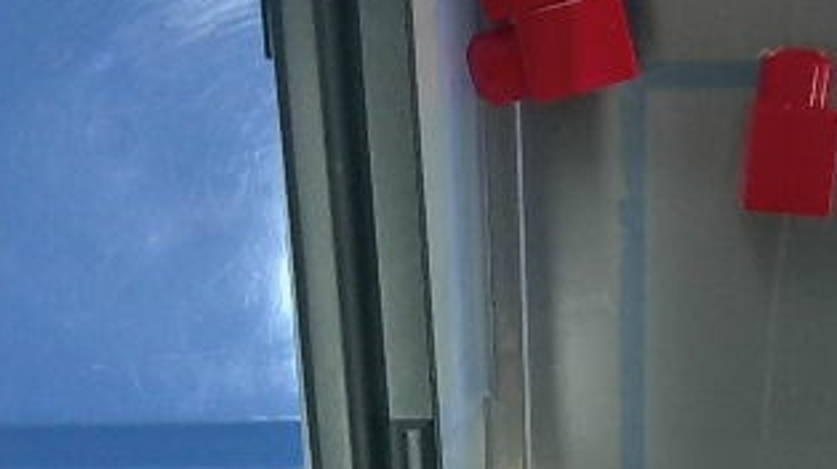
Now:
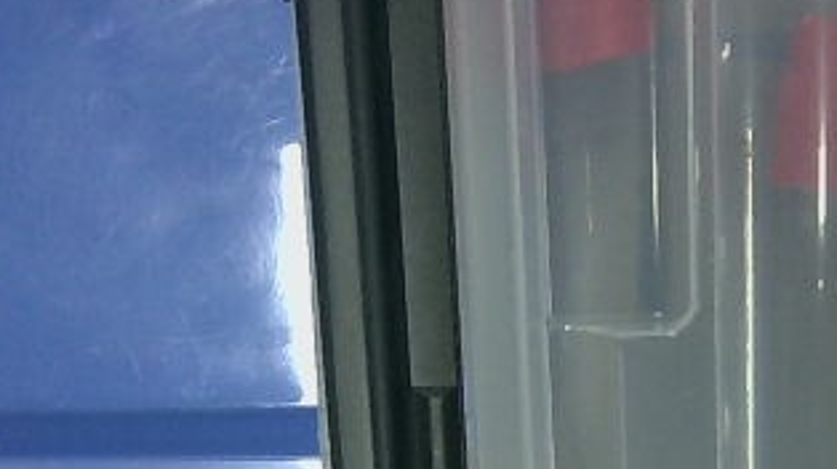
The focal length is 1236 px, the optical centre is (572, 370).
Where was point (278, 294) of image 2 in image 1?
[273, 312]
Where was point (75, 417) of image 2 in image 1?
[80, 431]
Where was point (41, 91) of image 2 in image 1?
[43, 120]
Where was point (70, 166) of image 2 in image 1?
[72, 191]
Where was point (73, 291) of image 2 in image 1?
[76, 311]
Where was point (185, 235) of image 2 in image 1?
[183, 257]
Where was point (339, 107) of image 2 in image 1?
[318, 160]
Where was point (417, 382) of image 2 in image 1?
[395, 415]
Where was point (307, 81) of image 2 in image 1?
[288, 135]
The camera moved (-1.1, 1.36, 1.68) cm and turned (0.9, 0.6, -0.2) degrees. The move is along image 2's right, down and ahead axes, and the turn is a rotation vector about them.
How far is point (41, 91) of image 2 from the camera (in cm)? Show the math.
Match in image 1: (43, 120)
Lens distortion: small
With the camera's turn undone = (43, 120) rotated by (-0.9, -0.6, 0.2) degrees = (30, 137)
Disparity in y = 137 − 91 = 46 px
Pixels from centre = 137 − 370 = -233 px
Depth = (focal length × move down − pixels from centre × move ahead) / disparity = (1236 × 1.36 − (-233) × 1.68) / 46 = (1680.96 − (-391.44)) / 46 = 2072.4 / 46 = 45.1 cm
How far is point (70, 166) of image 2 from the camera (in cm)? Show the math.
Match in image 1: (72, 191)
Lens distortion: small
With the camera's turn undone = (72, 191) rotated by (-0.9, -0.6, 0.2) degrees = (59, 208)
Disparity in y = 208 − 166 = 42 px
Pixels from centre = 208 − 370 = -162 px
Depth = (focal length × move down − pixels from centre × move ahead) / disparity = (1236 × 1.36 − (-162) × 1.68) / 42 = (1680.96 − (-272.16)) / 42 = 1953.12 / 42 = 46.5 cm
